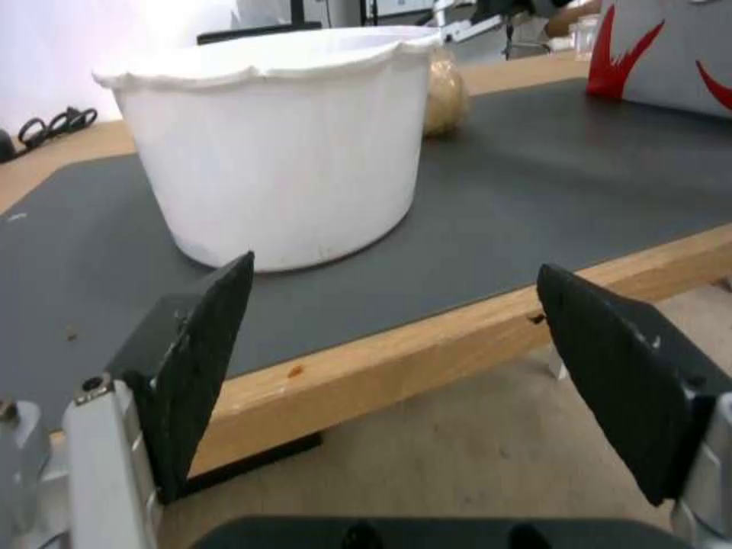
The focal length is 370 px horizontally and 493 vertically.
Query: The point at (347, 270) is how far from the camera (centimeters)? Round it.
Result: approximately 23 centimeters
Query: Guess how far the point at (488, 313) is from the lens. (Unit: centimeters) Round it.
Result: approximately 19 centimeters
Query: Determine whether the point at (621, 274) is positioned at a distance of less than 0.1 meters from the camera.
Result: nope
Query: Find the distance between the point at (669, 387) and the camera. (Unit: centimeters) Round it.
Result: approximately 8 centimeters
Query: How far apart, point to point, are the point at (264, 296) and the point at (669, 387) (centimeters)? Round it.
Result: approximately 19 centimeters
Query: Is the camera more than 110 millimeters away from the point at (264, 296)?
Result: yep
